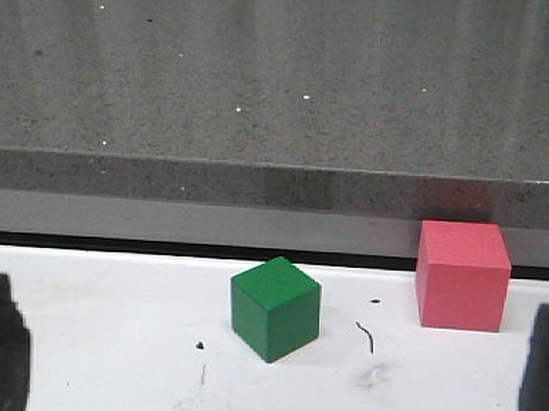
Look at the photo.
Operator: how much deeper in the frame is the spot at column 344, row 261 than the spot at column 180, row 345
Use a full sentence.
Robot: Measured from the camera, the spot at column 344, row 261 sits behind the spot at column 180, row 345 by 86 mm.
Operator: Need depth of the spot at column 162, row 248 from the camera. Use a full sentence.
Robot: The z-distance from the camera to the spot at column 162, row 248 is 628 mm.
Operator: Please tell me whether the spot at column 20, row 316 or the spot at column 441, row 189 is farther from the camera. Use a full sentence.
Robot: For the spot at column 20, row 316 versus the spot at column 441, row 189, the deeper object is the spot at column 441, row 189.
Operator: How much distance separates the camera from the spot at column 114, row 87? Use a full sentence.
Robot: The spot at column 114, row 87 appears at a camera distance of 714 mm.
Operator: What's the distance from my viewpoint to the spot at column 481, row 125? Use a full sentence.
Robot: By my estimate, the spot at column 481, row 125 is 637 mm from the camera.
